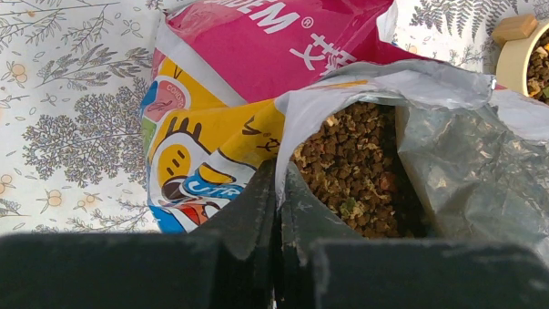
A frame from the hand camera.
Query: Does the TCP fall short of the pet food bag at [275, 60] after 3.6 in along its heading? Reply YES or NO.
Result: NO.
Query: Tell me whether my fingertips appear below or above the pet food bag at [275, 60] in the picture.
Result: Below.
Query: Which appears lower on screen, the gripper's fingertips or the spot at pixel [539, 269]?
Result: The spot at pixel [539, 269].
